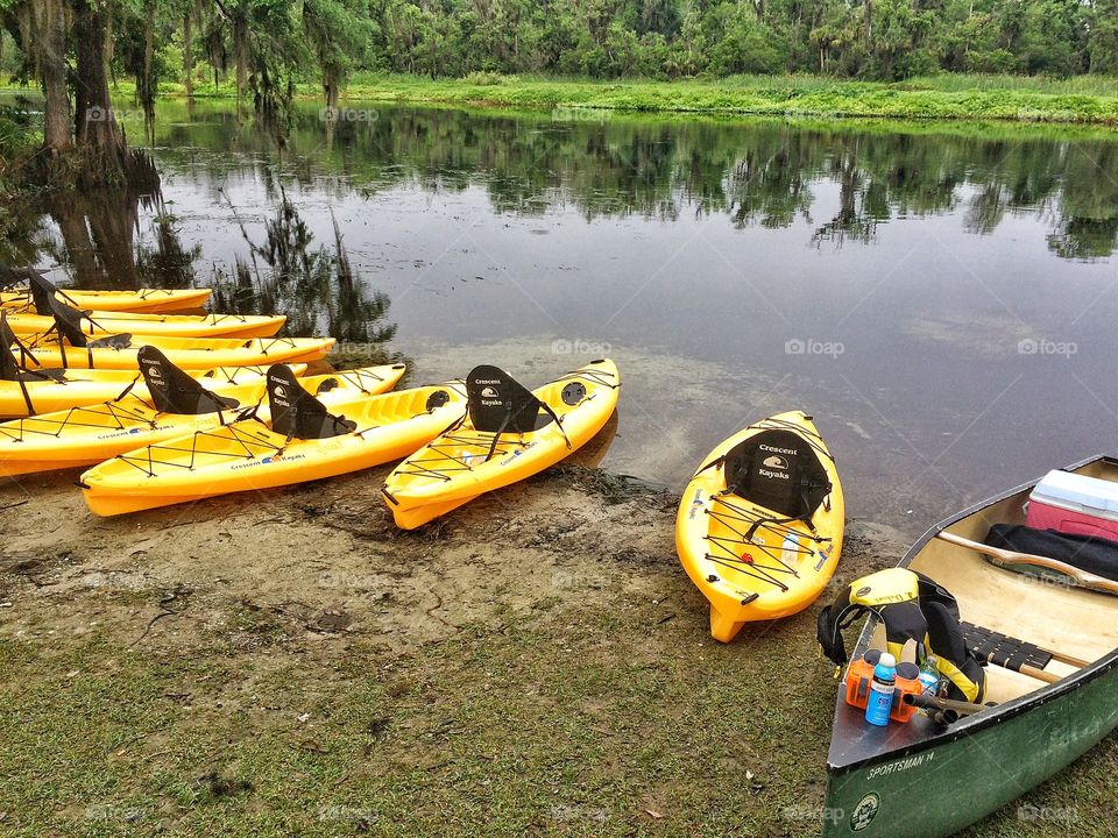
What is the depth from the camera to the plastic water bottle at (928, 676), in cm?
456.6
